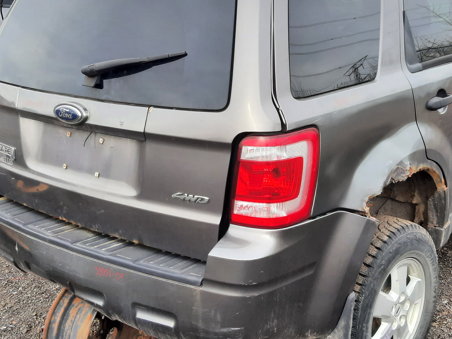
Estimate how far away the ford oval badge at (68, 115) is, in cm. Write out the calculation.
Opposite edges: (53, 110), (88, 117)
Actual size ≈ 12.1 cm
Size in the image = √((88 - 53)² + (117 - 110)²) = 36 px
Focal length ≈ 620 px
Depth = focal length · actual size / size in the image = 620 · 12.1 / 36 = 208.4 cm
